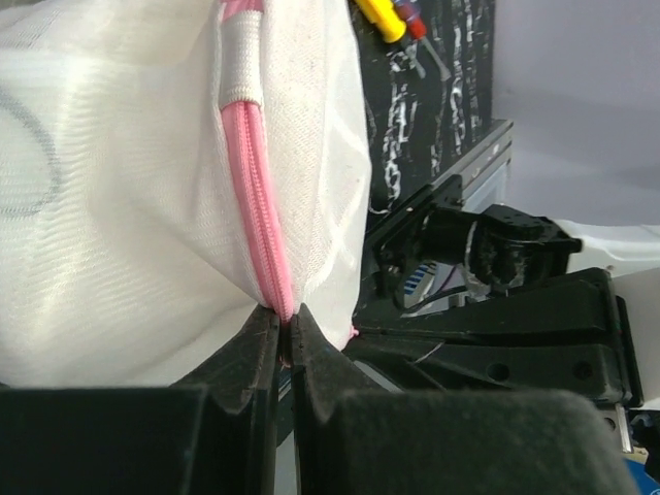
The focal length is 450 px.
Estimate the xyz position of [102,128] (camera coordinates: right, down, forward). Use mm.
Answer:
(-70, -37, 131)

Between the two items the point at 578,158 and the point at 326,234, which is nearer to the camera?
the point at 326,234

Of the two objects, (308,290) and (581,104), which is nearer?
(308,290)

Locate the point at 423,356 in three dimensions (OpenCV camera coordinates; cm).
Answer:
(4.4, 5.2, 21.6)

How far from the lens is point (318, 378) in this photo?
0.080 metres

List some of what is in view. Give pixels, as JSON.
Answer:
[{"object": "faint dark ring", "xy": [0, 150]}]

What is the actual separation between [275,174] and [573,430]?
10.0 cm

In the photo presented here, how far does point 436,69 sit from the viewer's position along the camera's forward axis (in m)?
0.482

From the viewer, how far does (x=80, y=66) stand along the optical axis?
12.7 centimetres

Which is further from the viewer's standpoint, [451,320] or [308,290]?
[451,320]

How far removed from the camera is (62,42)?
12.8 centimetres

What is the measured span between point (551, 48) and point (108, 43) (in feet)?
2.067

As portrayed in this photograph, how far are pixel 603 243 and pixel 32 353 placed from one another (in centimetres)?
45.7

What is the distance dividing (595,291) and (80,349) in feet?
0.686

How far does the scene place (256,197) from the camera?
11.3 centimetres

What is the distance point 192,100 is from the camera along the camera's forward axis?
123 millimetres

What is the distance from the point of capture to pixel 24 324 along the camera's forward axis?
0.128 m

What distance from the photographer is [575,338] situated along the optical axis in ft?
0.667
